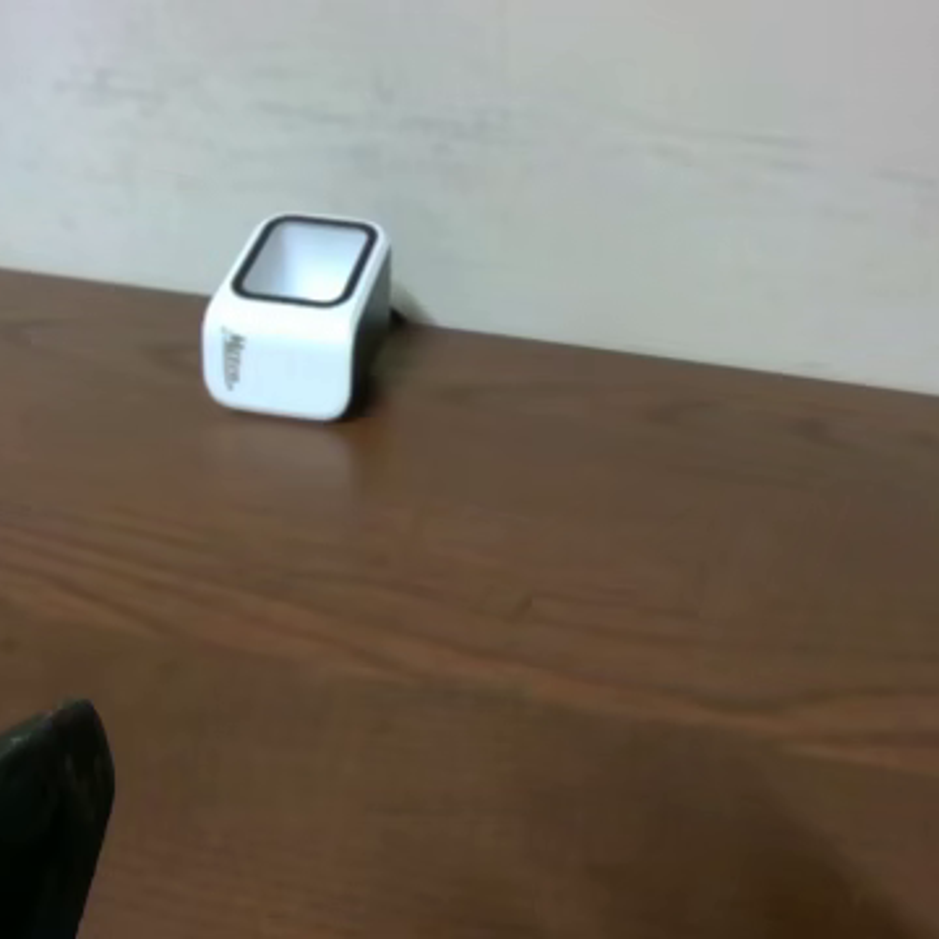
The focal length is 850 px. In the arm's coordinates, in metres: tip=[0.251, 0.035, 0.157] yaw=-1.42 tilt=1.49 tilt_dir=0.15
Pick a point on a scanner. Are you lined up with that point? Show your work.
Scanner: pixel (298, 319)
Going straight down, the gripper lands: below the picture
Offset right in the picture: about -0.122 m
Offset up in the picture: about 0.370 m
Picture right, in the arm's axes = (cos(yaw), sin(yaw)) = (cos(-1.42), sin(-1.42)) = (0.150, -0.989)
Picture up, in the arm's axes = (-sin(yaw), cos(yaw)) = (0.989, 0.150)
Move = offset right * picture right + offset up * picture up = -0.122 * (0.150, -0.989) + 0.370 * (0.989, 0.150) = (0.348, 0.176) m
New position = tip + move = (0.251, 0.035) + (0.348, 0.176) = (0.599, 0.211) m
Distance to move = sqrt(0.348^2 + 0.176^2) = 0.390 m
Lined up (within 0.02 m)? 0.390 >= 0.02, so no
